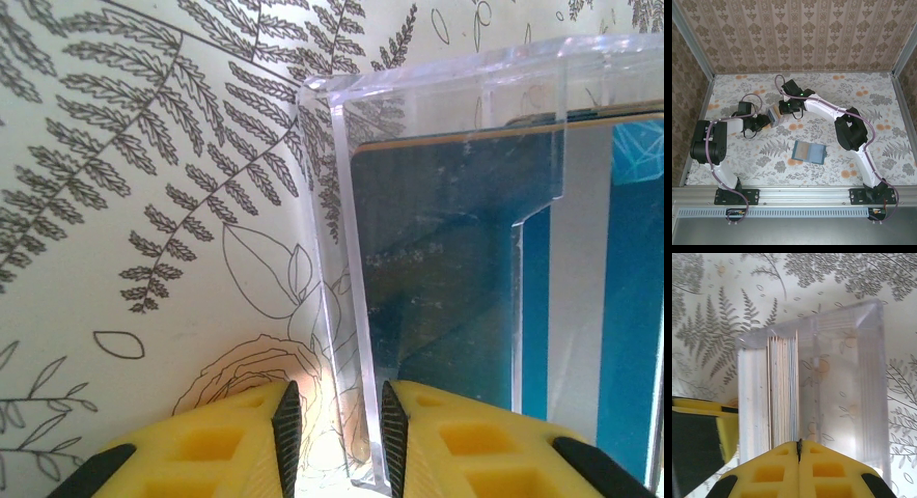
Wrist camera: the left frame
Checking the spot at pixel column 339, row 209 against the credit cards located at column 633, row 313, the one with less depth is the credit cards located at column 633, row 313.
The spot at pixel column 641, row 237 is at a depth of 0.07 m.
The estimated depth of the spot at pixel column 390, row 463 from the camera is 0.09 m.
